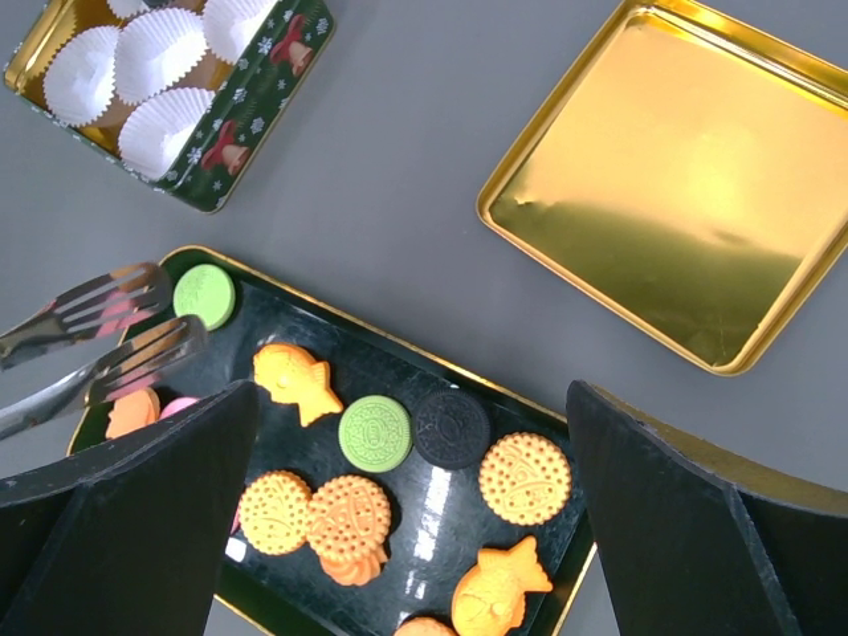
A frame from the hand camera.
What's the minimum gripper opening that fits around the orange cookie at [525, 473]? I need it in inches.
around 1.9 in
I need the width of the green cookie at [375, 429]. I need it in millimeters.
around 43 mm
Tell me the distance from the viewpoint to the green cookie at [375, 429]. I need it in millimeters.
around 304 mm
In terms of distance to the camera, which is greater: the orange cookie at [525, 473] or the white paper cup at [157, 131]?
the white paper cup
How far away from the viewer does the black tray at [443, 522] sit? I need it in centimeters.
around 29.6 cm
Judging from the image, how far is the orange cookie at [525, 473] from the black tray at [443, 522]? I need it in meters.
around 0.057 m
